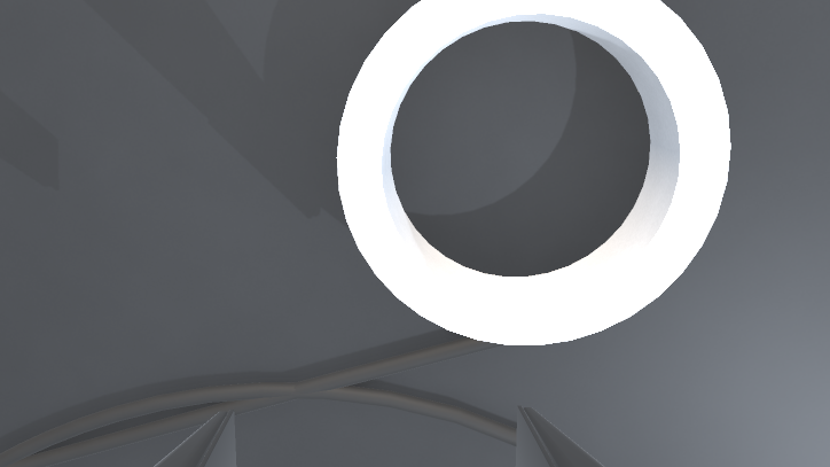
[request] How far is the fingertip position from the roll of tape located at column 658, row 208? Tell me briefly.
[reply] 3.8 in away.
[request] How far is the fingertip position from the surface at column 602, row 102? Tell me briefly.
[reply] 4.4 in away.
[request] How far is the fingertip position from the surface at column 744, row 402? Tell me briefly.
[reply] 5.0 in away.
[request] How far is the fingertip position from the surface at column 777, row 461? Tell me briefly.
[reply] 5.7 in away.
